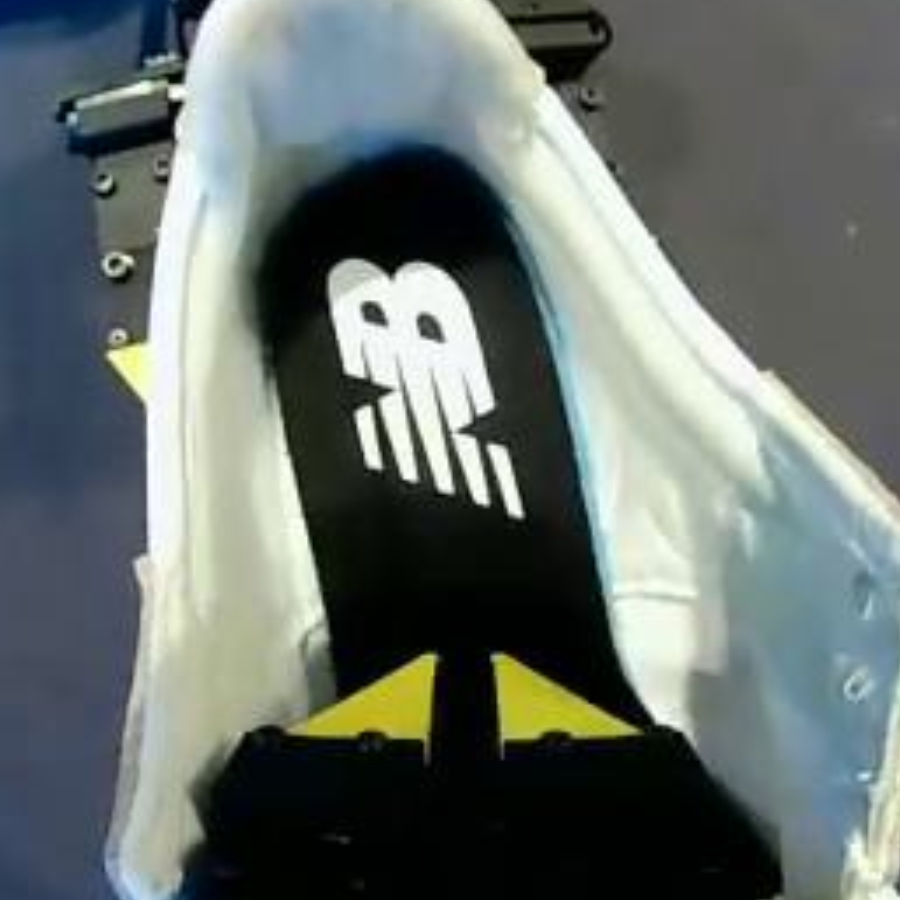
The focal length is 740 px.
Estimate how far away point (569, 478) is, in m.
0.122
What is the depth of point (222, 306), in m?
0.105
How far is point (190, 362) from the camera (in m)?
0.098
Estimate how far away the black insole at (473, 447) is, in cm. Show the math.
Real span ~ 4.6 cm
Edge pixels: (299, 491), (567, 424)
Apparent span = sqrt((567 - 299)**2 + (491 - 424)**2) = 276 px
Distance from the camera = focal length * real span / apparent span = 740 * 4.6 / 276 = 12.3 cm
